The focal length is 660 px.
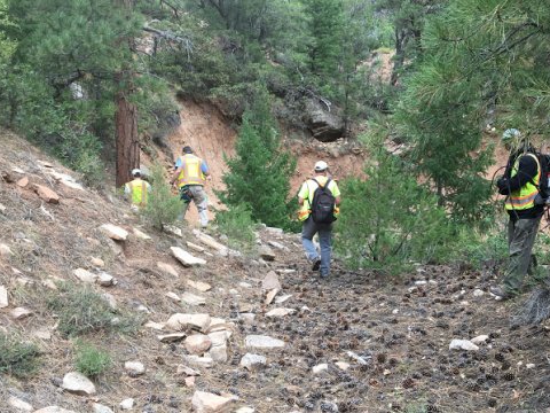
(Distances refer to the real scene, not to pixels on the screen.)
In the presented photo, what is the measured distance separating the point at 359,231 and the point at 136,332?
12.3 feet

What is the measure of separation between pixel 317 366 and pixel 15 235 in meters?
3.22

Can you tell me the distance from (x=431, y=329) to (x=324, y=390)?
1790mm

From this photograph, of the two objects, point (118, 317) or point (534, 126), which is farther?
point (118, 317)

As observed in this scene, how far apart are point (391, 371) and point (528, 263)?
2.32m

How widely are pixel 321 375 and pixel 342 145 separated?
22.4 meters

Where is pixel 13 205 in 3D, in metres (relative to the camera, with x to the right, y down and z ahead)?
(-2.80, -0.01, 7.13)

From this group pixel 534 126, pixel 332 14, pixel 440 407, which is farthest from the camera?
pixel 332 14

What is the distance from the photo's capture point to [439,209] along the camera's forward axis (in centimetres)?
878

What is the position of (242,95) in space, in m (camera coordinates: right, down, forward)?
(-1.15, -3.89, 23.35)

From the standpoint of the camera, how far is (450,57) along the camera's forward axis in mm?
4554

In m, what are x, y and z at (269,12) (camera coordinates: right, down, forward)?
(-0.19, -7.06, 24.13)

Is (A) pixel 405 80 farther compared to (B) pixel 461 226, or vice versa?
(B) pixel 461 226

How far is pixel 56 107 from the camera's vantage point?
11758mm

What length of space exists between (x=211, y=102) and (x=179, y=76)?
2.36m

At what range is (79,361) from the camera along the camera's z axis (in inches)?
193

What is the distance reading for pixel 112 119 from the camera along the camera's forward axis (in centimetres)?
1566

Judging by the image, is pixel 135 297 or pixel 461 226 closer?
pixel 135 297

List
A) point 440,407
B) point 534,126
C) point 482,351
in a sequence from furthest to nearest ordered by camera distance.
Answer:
point 482,351
point 440,407
point 534,126

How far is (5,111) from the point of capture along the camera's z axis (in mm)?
9822

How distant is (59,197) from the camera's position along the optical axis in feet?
26.4

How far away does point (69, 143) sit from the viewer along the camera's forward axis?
36.6 ft

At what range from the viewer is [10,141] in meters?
9.17
